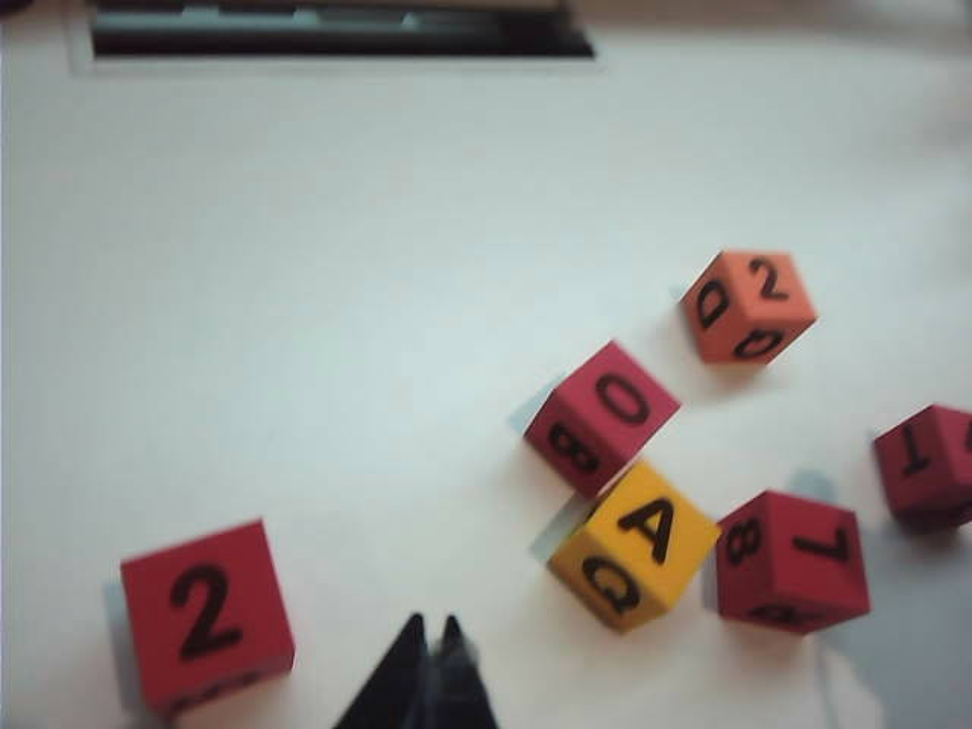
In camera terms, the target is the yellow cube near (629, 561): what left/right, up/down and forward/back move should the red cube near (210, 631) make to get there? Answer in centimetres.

16.0 cm to the right / 0.8 cm up / 5.8 cm forward

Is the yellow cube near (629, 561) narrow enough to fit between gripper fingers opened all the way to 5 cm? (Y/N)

N

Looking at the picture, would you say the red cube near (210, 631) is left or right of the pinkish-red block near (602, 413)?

left

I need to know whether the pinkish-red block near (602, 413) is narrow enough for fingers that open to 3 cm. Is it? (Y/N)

N

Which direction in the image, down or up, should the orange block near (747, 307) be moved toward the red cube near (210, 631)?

down

